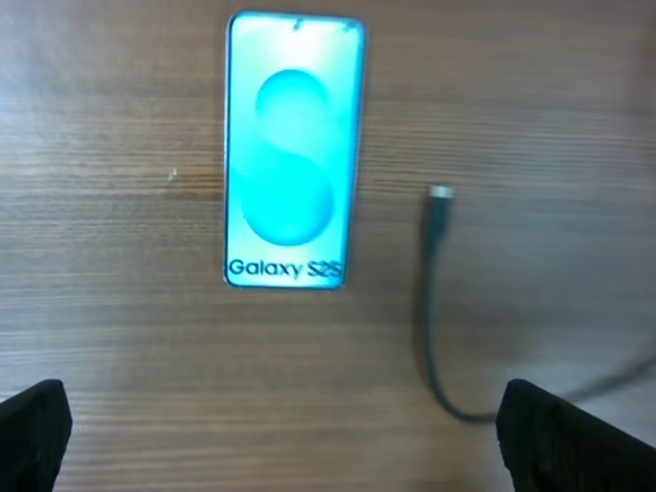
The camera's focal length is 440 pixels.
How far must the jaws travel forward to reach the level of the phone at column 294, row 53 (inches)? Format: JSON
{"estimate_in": 7.0}
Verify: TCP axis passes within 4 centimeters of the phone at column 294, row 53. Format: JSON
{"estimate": false}
